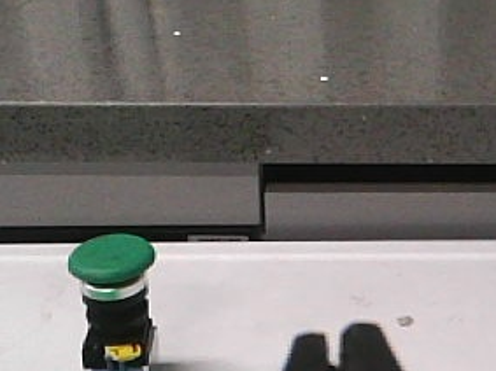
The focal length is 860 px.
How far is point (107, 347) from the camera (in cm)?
39.8
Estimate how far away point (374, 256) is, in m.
0.550
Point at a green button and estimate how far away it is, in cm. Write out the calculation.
Pixel: (114, 258)
Endpoints: (69, 259), (153, 259)
Apparent size = 153 - 69 = 84 px
True size ≈ 3.8 cm
Distance from the camera = focal length * true size / apparent size = 860 * 3.8 / 84 = 38.9 cm
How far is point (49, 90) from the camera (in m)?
0.548
